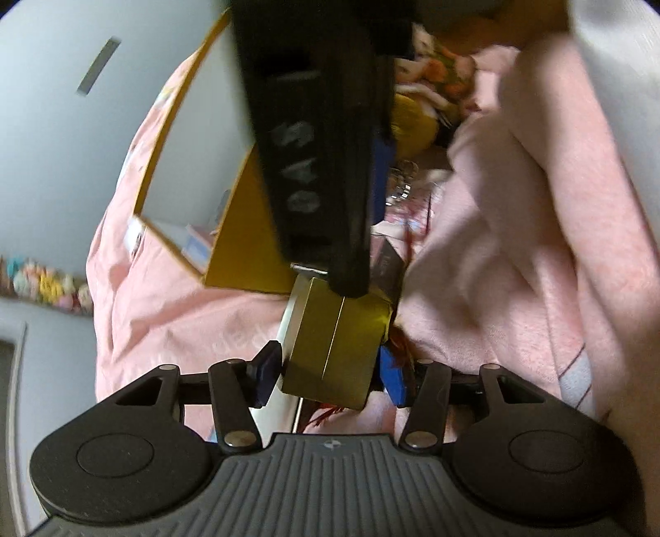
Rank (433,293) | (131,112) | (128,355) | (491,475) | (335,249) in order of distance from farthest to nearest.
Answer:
(131,112)
(128,355)
(433,293)
(335,249)
(491,475)

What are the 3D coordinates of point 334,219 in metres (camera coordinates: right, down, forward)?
(0.001, -0.012, 0.064)

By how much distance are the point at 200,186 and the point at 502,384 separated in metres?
0.40

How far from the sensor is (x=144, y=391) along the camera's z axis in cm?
8.0

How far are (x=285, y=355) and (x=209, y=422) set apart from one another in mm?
121

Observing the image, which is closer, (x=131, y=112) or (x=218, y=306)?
(x=218, y=306)

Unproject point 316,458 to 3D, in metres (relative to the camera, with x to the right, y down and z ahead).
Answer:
(-0.003, 0.037, 0.054)

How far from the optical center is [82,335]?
4.950 ft

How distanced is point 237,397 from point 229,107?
1.267ft

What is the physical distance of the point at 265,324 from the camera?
28.0 cm

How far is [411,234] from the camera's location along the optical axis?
0.18 m

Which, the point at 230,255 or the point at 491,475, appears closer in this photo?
the point at 491,475

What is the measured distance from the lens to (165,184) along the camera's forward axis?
0.33 meters

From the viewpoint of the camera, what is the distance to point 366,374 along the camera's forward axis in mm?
136

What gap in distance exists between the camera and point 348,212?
0.06 meters

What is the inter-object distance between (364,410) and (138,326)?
251 mm

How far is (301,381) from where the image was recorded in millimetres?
132

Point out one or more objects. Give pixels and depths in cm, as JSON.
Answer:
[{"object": "gold box", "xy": [334, 351], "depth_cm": 13.5}]
